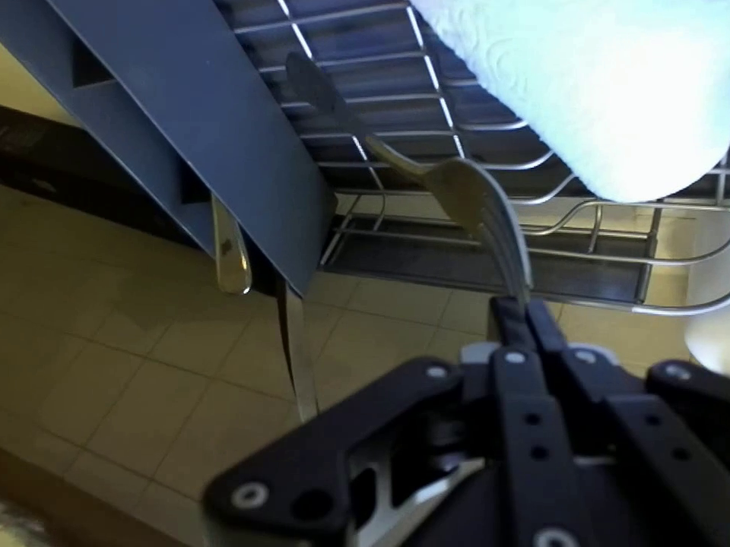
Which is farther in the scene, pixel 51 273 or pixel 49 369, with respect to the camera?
pixel 51 273

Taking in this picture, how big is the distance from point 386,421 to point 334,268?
1.189 feet

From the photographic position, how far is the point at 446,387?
11.6 cm

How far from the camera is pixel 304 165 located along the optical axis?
0.453 m

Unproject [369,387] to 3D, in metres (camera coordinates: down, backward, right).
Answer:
(0.024, -0.116, 0.001)

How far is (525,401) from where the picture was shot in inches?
3.98

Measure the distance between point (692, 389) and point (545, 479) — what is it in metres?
0.051

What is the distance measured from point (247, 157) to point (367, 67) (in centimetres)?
10.1

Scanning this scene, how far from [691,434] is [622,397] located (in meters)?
0.014

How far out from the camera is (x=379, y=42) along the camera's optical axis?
1.129 ft

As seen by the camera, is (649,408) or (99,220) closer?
(649,408)

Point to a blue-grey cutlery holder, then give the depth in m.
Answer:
[204,115], 0.354 m

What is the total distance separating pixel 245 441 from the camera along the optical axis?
53.9 cm

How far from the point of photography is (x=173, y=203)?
396 mm

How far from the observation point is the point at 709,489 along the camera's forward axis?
0.074 meters

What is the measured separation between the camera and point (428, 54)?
1.095 feet

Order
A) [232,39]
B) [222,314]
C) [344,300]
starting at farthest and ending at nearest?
[222,314], [344,300], [232,39]

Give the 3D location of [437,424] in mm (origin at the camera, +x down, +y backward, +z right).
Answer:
(32, -119, 16)

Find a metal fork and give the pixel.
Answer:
(458, 186)
